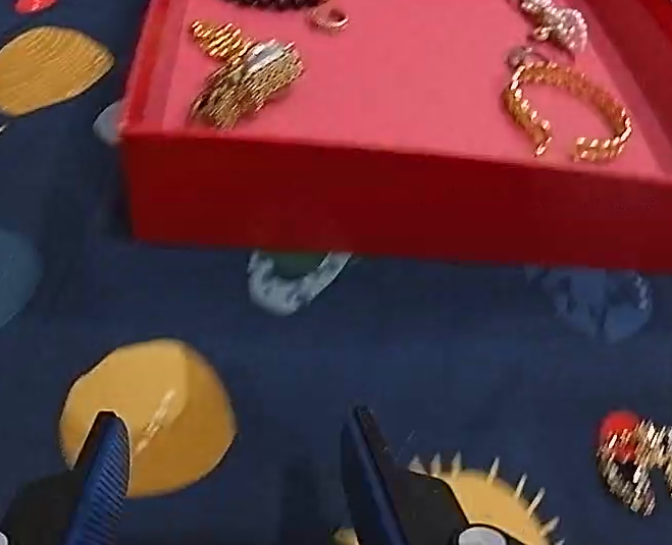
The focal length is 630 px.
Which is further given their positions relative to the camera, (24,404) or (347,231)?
(347,231)

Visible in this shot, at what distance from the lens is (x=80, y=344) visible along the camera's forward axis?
16.5cm

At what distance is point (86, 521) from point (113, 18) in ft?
0.786

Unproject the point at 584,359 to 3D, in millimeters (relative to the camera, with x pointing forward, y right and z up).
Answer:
(191, 81, -28)

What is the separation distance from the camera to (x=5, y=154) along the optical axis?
201 millimetres

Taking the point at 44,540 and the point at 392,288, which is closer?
the point at 44,540

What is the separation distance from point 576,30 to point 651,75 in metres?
0.045

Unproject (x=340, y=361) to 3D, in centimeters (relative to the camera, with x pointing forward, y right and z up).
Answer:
(17.7, 0.1, -2.5)

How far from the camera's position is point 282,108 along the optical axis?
0.233m

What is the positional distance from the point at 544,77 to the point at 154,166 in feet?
0.648

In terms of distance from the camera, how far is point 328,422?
0.166 metres

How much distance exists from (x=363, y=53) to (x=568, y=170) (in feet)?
0.421

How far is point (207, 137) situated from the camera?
0.152 m

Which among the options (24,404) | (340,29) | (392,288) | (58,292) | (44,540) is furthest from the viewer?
(340,29)

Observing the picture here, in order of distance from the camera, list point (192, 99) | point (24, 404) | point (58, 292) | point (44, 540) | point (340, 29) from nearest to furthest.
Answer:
point (44, 540)
point (24, 404)
point (58, 292)
point (192, 99)
point (340, 29)

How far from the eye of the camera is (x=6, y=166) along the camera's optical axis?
0.648 feet

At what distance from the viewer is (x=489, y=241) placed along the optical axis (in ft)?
0.640

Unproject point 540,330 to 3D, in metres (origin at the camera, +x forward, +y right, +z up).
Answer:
(0.194, 0.066, -0.018)

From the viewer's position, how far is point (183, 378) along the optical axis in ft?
0.544

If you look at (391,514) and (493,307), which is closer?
(391,514)

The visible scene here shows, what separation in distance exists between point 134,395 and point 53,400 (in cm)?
2.2

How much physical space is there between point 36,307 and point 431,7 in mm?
237

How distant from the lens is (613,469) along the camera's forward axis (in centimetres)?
17.3
